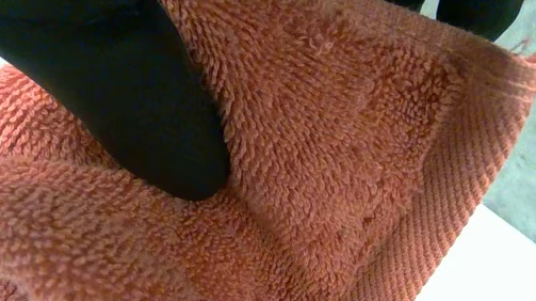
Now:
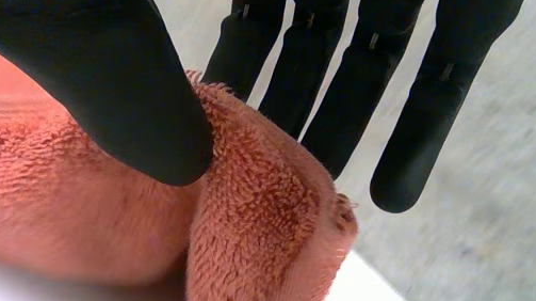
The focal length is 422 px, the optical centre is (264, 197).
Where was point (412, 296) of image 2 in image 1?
out of view
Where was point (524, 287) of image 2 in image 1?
out of view
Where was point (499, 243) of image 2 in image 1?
out of view
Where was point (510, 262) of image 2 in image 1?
out of view
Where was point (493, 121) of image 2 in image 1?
out of view
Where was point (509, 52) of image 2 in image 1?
out of view
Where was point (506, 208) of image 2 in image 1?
out of view
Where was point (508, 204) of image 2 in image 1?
out of view
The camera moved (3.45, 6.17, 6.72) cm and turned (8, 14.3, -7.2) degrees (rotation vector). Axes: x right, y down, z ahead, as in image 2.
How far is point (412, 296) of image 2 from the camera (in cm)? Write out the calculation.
Same point in image 1: out of view, so can't triangulate
Estimated depth ~ 57.2 cm
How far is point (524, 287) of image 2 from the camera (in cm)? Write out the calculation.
Same point in image 1: out of view, so can't triangulate
Estimated depth ~ 52.6 cm
